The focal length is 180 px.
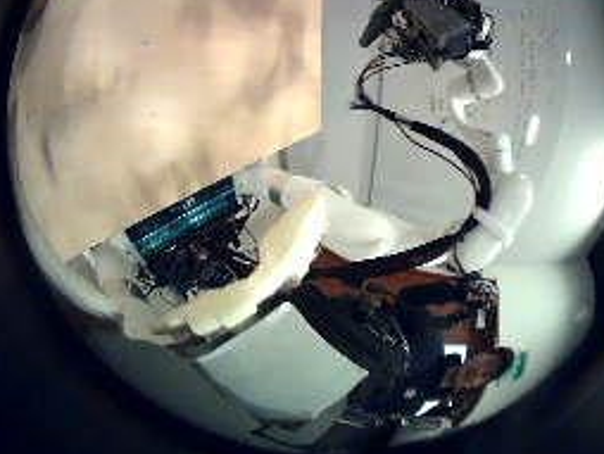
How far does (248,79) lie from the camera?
333 mm

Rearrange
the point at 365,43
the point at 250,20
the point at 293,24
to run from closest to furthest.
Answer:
the point at 365,43 < the point at 250,20 < the point at 293,24

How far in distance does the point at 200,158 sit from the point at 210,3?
13.17 inches

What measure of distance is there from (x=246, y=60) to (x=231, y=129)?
176mm

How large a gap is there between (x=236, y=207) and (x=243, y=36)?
48.2cm

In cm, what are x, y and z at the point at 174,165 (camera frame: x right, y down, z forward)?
(-26.1, -9.1, 32.2)

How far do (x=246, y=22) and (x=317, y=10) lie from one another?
383 mm

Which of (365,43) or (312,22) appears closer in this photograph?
(365,43)

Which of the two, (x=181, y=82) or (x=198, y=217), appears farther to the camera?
(x=198, y=217)

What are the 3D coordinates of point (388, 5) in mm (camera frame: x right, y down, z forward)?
(106, -258, 85)

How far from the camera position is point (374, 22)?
11.2 centimetres

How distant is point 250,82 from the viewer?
34.2 centimetres

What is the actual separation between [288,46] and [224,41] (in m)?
0.240

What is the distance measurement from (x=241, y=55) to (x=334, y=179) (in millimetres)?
1272

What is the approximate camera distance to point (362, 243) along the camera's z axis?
1.123ft

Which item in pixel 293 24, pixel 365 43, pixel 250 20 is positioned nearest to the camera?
pixel 365 43

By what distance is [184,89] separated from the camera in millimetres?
246

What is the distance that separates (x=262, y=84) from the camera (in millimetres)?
373

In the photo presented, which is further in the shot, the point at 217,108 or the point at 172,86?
the point at 217,108

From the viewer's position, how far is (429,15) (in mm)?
55

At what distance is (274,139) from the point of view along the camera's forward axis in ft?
1.697

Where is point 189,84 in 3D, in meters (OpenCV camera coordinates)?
(-0.238, -0.233, 0.247)

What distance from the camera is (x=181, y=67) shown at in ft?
0.704
